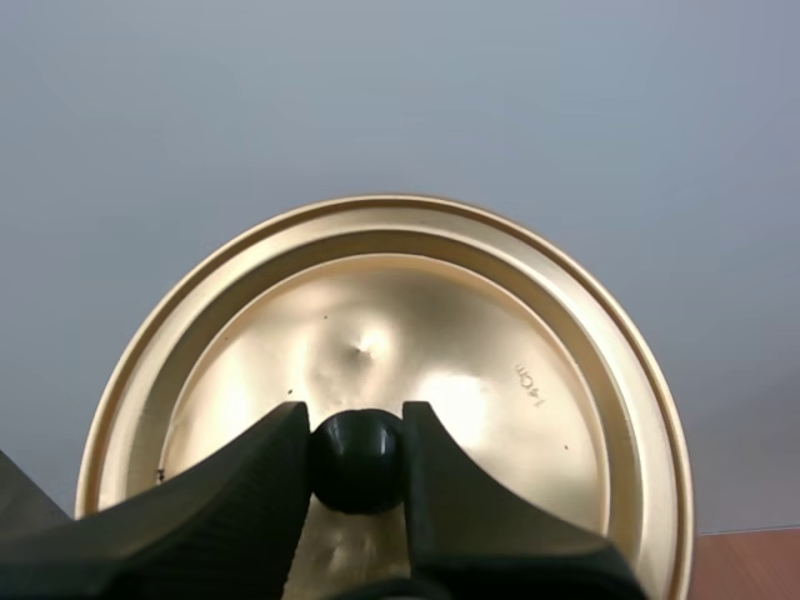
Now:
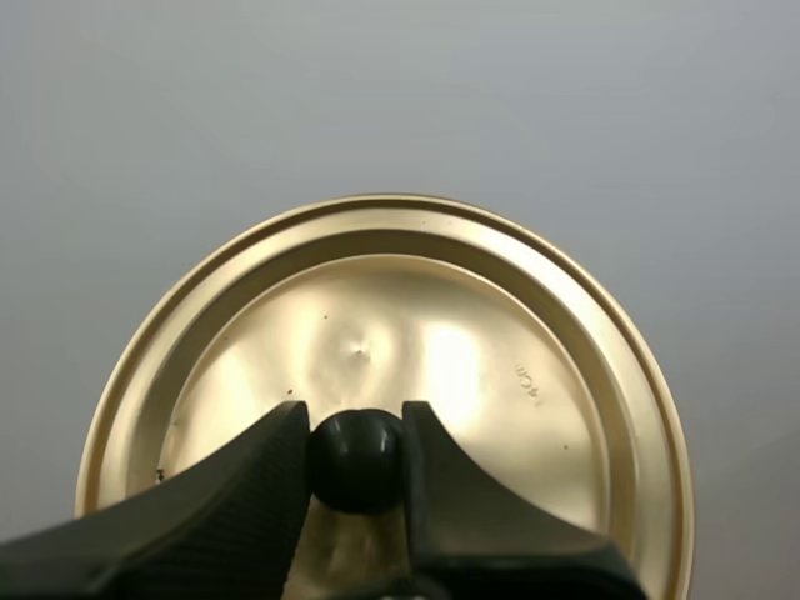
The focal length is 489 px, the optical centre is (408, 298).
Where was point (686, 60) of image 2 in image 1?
out of view
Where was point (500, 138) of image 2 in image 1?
out of view
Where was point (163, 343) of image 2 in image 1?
moved
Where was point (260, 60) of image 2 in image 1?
out of view
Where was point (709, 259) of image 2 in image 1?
out of view
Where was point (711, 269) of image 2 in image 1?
out of view
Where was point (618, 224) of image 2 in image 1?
out of view
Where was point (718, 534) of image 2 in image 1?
out of view
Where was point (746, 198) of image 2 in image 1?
out of view
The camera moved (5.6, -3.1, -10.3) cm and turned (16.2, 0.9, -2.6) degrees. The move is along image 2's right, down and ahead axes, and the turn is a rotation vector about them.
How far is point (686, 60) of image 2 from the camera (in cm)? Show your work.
In image 1: out of view, so can't triangulate
Depth by eye ≈ 41.2 cm
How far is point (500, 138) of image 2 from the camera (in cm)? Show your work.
In image 1: out of view, so can't triangulate
Depth by eye ≈ 40.3 cm
